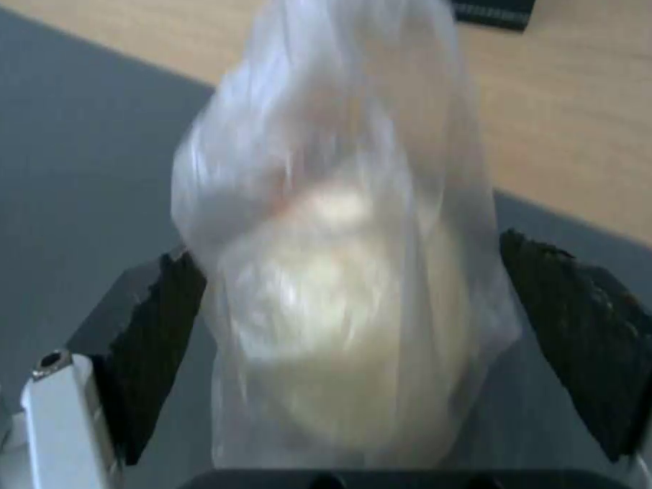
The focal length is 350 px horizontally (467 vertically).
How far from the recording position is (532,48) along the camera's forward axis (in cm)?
26.5

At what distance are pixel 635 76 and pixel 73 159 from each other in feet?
1.232

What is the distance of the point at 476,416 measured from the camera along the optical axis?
0.439 ft

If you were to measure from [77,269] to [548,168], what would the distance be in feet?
0.832

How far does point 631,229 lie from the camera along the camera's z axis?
0.581ft

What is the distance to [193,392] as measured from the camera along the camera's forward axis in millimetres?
140

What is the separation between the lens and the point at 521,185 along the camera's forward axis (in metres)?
0.194

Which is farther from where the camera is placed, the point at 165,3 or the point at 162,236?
the point at 165,3

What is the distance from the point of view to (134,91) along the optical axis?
23.9cm

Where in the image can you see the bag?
(338, 285)

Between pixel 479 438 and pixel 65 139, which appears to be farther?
pixel 65 139

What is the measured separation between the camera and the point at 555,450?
5.01 inches

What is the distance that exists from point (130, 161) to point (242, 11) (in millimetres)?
150

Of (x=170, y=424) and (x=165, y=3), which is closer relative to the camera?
(x=170, y=424)

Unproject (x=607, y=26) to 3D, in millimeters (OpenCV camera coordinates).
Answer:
(231, -134, 281)

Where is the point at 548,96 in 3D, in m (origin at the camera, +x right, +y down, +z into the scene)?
(0.151, -0.075, 0.234)

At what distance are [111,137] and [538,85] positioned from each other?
282mm

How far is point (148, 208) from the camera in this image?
188 millimetres
